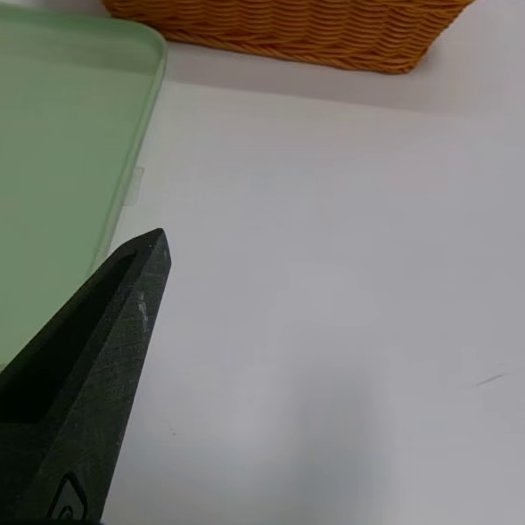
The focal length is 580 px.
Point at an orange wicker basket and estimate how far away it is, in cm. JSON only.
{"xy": [299, 6], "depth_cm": 37.3}
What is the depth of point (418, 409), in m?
0.273
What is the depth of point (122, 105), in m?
0.362
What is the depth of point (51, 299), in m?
0.276
